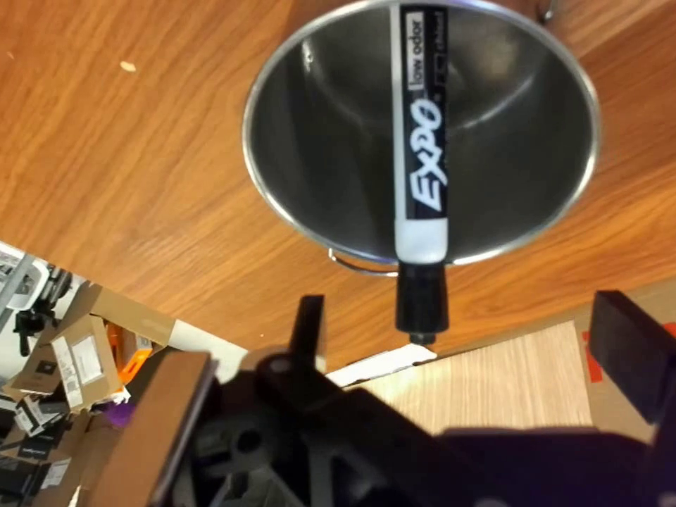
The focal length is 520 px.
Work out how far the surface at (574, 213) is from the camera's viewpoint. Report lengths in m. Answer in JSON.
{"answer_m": 0.243}
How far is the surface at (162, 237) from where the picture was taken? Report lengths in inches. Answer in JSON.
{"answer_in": 12.5}
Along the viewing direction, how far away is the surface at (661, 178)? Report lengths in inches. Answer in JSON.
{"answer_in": 8.5}
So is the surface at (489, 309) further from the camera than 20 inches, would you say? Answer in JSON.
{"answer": false}
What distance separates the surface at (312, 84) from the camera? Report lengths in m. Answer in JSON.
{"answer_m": 0.196}
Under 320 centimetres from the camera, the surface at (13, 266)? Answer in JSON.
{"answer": true}
